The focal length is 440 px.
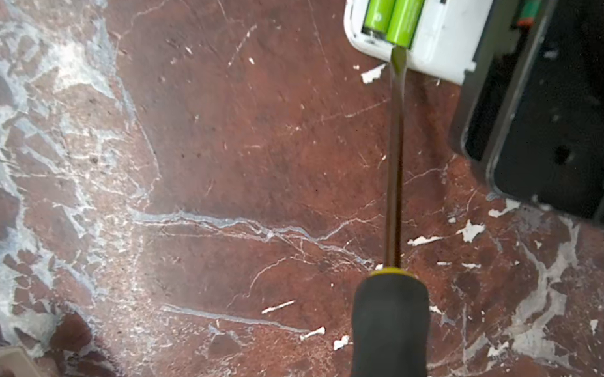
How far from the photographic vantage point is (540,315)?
0.213m

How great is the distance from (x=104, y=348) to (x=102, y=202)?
0.201ft

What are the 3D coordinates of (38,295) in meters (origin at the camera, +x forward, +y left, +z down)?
(0.201, 0.107, 0.043)

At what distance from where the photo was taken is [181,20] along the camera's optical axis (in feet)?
0.611

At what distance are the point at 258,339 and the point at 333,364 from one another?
39mm

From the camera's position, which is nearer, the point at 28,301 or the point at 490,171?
the point at 490,171

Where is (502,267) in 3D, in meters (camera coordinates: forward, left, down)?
(0.207, -0.102, 0.038)

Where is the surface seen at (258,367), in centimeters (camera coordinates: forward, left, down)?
(21.0, 1.9, 8.1)

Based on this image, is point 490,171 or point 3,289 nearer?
point 490,171

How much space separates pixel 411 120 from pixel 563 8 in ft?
0.346

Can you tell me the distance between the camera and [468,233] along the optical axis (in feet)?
0.669

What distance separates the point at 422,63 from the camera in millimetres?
176

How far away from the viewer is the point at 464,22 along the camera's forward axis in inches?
6.68

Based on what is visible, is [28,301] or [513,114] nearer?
[513,114]

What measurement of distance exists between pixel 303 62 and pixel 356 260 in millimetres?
84

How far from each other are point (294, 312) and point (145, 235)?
0.071m

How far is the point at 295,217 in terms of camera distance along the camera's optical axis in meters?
0.200

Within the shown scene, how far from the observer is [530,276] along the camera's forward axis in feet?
0.685

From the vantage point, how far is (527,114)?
95 mm

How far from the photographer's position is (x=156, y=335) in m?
0.206

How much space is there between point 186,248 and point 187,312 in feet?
0.092
